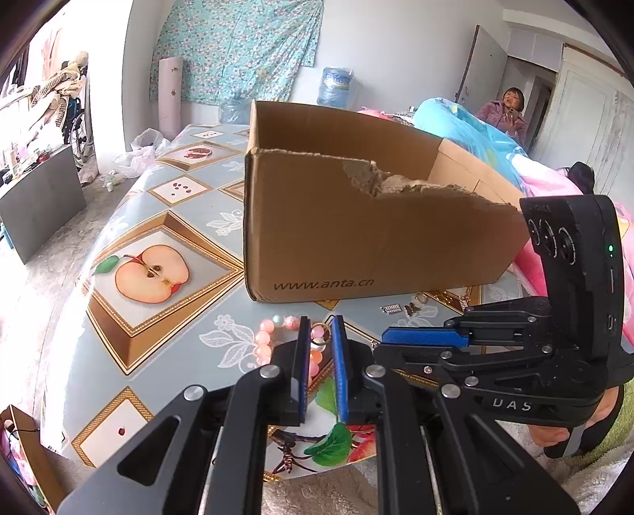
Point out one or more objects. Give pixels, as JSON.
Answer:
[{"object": "bead bracelet", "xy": [270, 344]}]

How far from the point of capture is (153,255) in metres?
0.183

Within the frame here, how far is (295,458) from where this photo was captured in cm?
10.6

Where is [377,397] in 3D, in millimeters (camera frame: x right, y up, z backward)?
(19, -42, -69)

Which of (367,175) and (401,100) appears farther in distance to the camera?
(401,100)

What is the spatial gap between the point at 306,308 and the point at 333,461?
0.366ft

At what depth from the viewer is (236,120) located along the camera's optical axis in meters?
1.578

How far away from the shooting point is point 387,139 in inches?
12.23

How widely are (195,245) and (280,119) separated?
0.188m

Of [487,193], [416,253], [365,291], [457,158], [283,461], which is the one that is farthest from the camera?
[457,158]

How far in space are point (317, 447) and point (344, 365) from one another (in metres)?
0.077

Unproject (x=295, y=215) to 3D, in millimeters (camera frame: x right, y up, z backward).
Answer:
(-11, 27, -127)

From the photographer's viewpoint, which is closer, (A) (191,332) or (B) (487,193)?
(A) (191,332)

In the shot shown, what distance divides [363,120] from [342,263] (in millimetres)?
238

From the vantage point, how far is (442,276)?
0.204m

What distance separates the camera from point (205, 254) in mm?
200

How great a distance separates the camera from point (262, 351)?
14.6 cm

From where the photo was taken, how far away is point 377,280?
0.185 meters
